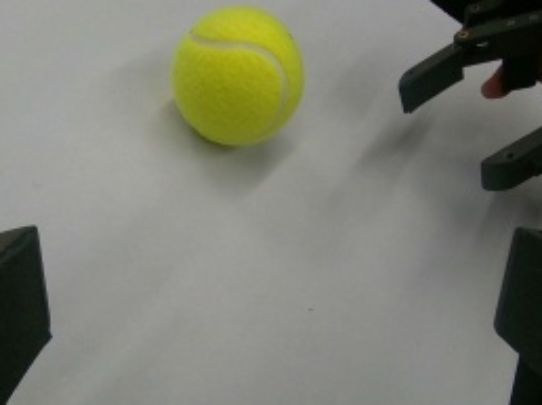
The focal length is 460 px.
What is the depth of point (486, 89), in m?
0.284
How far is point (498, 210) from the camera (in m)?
0.309
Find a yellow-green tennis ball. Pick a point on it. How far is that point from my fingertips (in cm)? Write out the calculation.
Where the fingertips would meet: at (263, 243), depth: about 11.2 cm
Yellow-green tennis ball: at (236, 61), depth: about 20.2 cm
Ahead = object depth - fingertip depth = 20.2 - 11.2 = 9.0 cm
Right of the fingertips: about -0.4 cm
Down from the fingertips: about -7.9 cm
Distance = sqrt(ahead^2 + right^2 + down^2) = sqrt(9.0^2 + (-0.4)^2 + (-7.9)^2) = 12.0 cm
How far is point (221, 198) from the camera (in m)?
0.237
